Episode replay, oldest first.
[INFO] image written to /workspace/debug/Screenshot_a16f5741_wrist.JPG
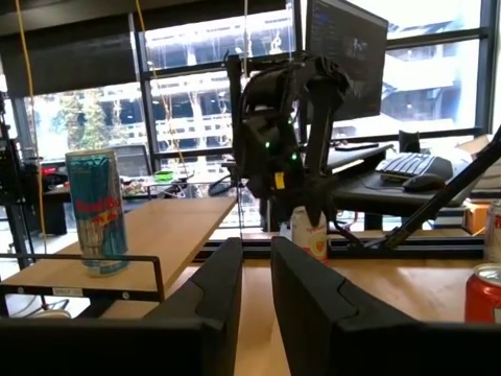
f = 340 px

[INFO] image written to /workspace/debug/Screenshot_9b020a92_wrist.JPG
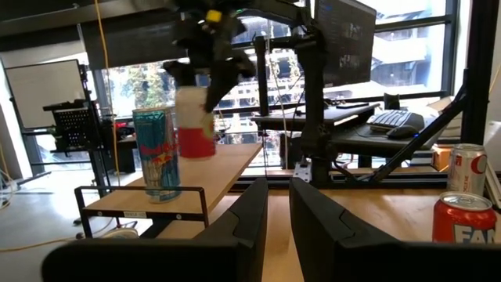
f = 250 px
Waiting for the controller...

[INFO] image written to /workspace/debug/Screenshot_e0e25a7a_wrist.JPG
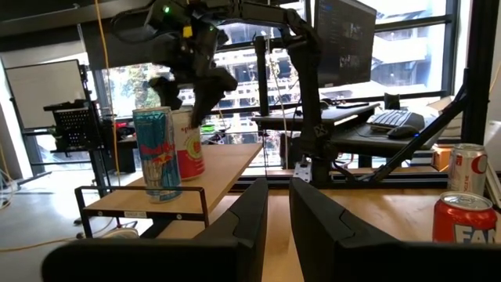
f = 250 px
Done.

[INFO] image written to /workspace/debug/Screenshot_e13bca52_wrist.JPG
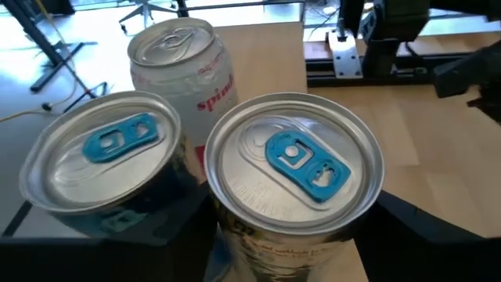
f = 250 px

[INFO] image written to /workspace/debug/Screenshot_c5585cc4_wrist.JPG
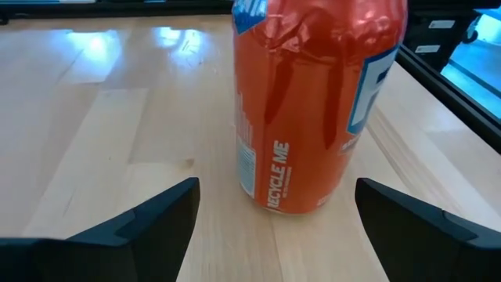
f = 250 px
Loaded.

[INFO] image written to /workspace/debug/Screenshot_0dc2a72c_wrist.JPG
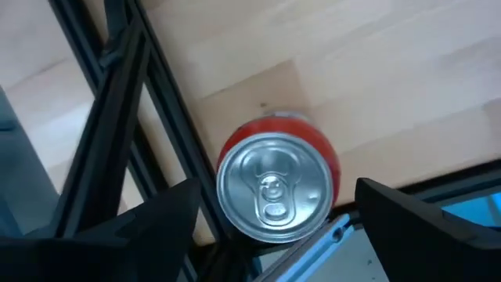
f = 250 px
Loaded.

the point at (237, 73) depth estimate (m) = 0.24
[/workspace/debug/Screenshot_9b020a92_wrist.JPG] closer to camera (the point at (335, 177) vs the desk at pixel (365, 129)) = point at (335, 177)
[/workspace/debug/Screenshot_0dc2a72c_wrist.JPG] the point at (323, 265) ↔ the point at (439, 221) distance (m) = 0.22
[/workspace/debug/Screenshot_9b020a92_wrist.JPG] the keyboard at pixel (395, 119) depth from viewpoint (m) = 1.08
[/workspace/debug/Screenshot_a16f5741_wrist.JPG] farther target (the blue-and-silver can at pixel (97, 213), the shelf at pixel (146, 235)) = shelf
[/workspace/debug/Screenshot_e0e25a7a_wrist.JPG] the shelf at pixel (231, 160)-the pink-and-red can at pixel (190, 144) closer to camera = pink-and-red can
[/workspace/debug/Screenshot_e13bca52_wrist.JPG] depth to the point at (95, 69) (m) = 2.13
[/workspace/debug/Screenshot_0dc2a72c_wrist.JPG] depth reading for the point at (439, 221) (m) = 0.07
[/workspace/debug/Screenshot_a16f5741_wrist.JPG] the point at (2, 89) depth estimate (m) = 3.27
